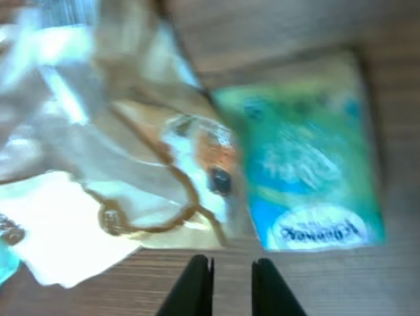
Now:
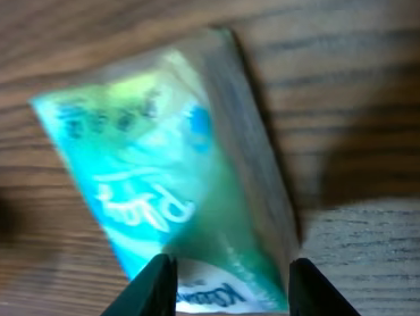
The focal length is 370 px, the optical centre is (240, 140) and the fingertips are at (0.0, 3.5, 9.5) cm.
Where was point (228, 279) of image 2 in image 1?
[350, 216]
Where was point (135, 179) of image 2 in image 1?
[301, 147]
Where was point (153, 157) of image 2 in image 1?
[319, 132]
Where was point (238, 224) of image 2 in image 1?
[366, 179]
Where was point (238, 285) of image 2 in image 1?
[356, 221]
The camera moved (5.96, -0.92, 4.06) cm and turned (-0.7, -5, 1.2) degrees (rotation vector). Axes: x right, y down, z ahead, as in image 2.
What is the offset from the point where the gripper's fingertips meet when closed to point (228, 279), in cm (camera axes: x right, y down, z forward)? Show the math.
In image 1: (350, 216)
Lens distortion: small
Corrected for the turn = (350, 216) rotated by (0.7, 5, -1.2) degrees = (387, 211)
Parallax in x = 387 − 228 = 159 px
Pixels from centre = 387 − 240 = 147 px
Depth = (focal length × move right − pixels from centre × move ahead) / parallax = (370 × 5.96 − 147 × 4.06) / 159 = (2205.2 − 596.82) / 159 = 1608.38 / 159 = 10.1 cm
Right of the camera = (x − centre x) × depth / focal length = (228 − 240) × 10.1 / 370 = -0.3 cm
Down from the camera = (y − centre y) × depth / focal length = (279 − 140) × 10.1 / 370 = 3.8 cm
Offset = (right, down, depth) − fingertips = (-0.3, 3.8, 10.1) − (0.0, 3.5, 9.5) = (-0.3, 0.3, 0.6) cm
Between the fingers? yes
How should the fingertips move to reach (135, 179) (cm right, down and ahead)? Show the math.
In image 1: (301, 147)
Lens distortion: small
Corrected for the turn = (301, 147) rotated by (0.7, 5, -1.2) degrees = (335, 141)
Parallax in x = 335 − 135 = 200 px
Pixels from centre = 335 − 240 = 95 px
Depth = (focal length × move right − pixels from centre × move ahead) / parallax = (370 × 5.96 − 95 × 4.06) / 200 = (2205.2 − 385.7) / 200 = 1819.5 / 200 = 9.1 cm
Right of the camera = (x − centre x) × depth / focal length = (135 − 240) × 9.1 / 370 = -2.6 cm
Down from the camera = (y − centre y) × depth / focal length = (179 − 140) × 9.1 / 370 = 1.0 cm
Offset = (right, down, depth) − fingertips = (-2.6, 1.0, 9.1) − (0.0, 3.5, 9.5) = (-2.6, -2.5, -0.4) cm
Between the fingers? no
